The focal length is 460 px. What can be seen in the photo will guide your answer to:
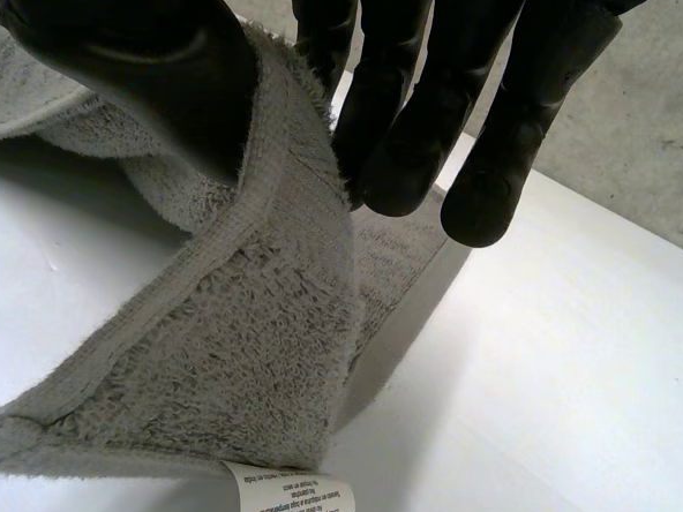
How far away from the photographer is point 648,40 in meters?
0.551

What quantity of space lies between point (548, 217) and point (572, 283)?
12.8cm

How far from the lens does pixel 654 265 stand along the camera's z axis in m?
0.532

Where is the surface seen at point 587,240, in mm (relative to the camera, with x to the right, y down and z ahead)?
(285, -18, 527)

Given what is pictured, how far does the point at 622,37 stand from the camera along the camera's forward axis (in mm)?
561

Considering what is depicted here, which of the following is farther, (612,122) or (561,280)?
(612,122)

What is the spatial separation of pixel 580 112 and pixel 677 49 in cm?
11.9

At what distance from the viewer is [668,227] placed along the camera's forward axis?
1.999 feet

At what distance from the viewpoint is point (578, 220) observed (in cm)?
56.6

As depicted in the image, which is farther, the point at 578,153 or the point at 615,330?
the point at 578,153

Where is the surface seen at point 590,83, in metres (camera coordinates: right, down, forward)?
(0.327, -0.227, 0.594)

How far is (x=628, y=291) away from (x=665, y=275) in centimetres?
9.9

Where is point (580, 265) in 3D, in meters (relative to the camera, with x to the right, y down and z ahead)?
(0.247, 0.010, 0.472)

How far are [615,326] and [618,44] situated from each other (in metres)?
0.382

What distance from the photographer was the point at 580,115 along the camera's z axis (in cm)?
61.3

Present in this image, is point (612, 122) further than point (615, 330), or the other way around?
point (612, 122)

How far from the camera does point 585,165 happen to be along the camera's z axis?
0.632m

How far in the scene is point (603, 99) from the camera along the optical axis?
594mm

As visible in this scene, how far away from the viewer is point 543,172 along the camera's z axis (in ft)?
2.159

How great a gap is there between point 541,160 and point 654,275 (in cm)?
22.4

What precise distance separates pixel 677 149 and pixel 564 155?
0.129m
